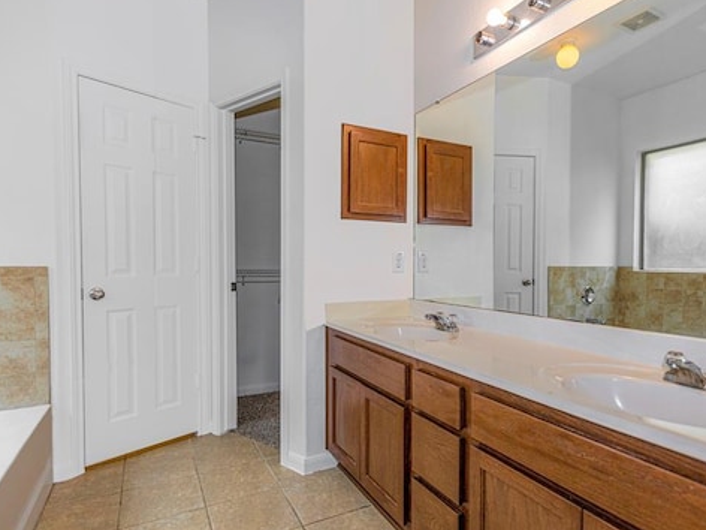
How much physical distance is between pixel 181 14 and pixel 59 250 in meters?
1.53

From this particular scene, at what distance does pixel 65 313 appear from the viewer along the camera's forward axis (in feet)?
7.51

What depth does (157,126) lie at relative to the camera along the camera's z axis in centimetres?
262

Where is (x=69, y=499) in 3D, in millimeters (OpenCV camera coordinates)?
(-1273, 1060, 2066)

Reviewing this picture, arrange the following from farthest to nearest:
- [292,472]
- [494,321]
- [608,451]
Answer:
[292,472] > [494,321] > [608,451]

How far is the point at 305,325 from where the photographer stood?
2237mm

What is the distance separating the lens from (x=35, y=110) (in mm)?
2239

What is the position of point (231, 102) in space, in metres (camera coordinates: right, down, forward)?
(-0.70, -0.94, 2.67)

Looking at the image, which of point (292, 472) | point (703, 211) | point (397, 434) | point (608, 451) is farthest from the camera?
point (292, 472)

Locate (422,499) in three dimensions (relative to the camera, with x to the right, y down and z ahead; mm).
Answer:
(237, 790, 1468)

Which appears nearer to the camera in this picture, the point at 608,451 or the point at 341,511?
the point at 608,451

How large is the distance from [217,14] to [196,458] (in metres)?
2.56

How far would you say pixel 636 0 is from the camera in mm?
1358

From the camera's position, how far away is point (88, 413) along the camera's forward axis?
2366 mm

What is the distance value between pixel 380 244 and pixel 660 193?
4.45 feet

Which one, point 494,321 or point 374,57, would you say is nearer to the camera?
point 494,321

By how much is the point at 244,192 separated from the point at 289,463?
7.16 ft

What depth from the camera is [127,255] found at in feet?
8.24

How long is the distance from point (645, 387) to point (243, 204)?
3164 millimetres

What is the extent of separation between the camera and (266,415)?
10.3 ft

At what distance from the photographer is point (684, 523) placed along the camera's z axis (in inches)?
28.0

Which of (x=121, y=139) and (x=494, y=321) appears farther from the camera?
(x=121, y=139)

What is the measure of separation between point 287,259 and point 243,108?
1026 millimetres
